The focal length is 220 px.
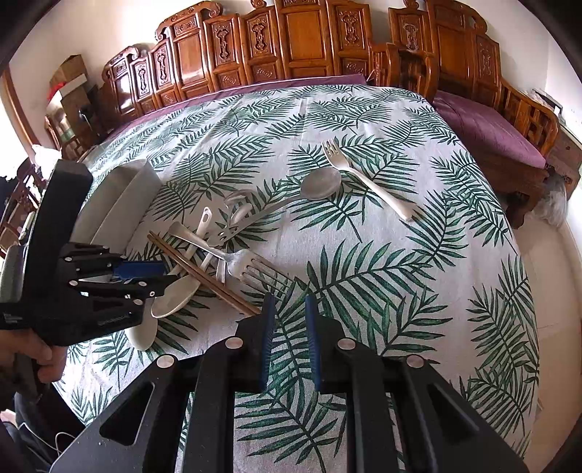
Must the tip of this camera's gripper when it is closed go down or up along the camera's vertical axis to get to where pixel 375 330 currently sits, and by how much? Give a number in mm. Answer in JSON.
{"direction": "down", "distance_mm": 30}

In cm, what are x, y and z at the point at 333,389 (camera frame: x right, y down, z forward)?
(1.5, 5.0, 6.6)

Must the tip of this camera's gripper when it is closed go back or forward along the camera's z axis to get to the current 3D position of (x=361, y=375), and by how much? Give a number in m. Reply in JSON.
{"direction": "back", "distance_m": 0.067}

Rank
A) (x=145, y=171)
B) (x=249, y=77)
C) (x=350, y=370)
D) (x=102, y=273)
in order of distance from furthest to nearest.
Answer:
(x=249, y=77)
(x=145, y=171)
(x=102, y=273)
(x=350, y=370)

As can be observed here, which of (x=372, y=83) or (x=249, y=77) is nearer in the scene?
(x=372, y=83)

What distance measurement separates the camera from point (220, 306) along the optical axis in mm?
188

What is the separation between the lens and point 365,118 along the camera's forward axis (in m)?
0.351

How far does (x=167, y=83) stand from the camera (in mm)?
1044

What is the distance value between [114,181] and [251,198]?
29.0 cm

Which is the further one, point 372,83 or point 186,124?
point 372,83

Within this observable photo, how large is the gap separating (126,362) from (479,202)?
0.453 metres

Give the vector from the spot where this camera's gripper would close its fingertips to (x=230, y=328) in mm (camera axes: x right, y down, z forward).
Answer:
(-51, 33, 47)

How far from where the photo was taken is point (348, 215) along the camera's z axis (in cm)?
22.6

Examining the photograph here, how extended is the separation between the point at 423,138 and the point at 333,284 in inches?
12.15

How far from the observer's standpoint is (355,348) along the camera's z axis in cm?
7.6

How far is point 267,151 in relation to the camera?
12.53 inches

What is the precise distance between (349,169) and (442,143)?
0.208m

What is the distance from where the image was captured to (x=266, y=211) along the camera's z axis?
244 millimetres

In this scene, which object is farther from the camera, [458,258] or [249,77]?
[249,77]

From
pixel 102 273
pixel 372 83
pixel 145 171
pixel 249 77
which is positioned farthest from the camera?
pixel 249 77

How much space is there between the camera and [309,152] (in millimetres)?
300

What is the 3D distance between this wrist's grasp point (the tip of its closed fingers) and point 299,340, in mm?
50

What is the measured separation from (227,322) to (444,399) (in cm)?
16.8

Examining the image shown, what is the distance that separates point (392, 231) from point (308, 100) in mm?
395

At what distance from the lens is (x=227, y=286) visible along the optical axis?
0.198 meters

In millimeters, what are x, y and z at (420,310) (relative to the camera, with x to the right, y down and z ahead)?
(109, 54, 159)

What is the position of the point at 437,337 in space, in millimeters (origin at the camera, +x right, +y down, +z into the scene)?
(121, 74, 143)
